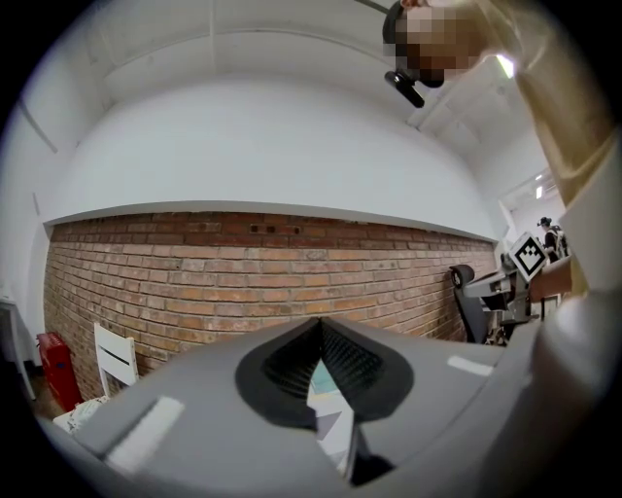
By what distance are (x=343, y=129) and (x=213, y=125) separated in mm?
781

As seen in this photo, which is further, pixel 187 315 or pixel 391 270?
pixel 391 270

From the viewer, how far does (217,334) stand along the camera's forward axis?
0.476 metres

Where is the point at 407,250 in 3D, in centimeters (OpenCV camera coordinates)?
(59.7, 2.2, 81.5)

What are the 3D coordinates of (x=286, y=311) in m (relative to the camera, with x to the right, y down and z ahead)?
(-0.106, 0.269, 0.569)

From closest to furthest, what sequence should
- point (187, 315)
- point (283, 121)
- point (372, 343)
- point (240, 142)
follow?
1. point (372, 343)
2. point (187, 315)
3. point (240, 142)
4. point (283, 121)

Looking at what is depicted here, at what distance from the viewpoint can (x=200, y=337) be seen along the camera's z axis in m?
0.452

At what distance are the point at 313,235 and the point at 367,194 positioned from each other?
33.6cm

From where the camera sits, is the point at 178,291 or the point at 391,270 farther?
the point at 391,270

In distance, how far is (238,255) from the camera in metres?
0.587

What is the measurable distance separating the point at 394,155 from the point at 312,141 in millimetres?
603

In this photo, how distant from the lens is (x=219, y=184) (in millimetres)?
500

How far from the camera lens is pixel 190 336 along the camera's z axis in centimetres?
44.1

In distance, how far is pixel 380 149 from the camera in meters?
0.817

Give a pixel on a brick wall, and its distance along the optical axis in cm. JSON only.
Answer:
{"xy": [243, 262], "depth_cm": 58.4}

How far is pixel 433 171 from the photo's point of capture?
0.974 meters

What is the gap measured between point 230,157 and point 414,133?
1.774 metres

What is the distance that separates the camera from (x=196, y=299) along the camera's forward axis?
49.3 cm
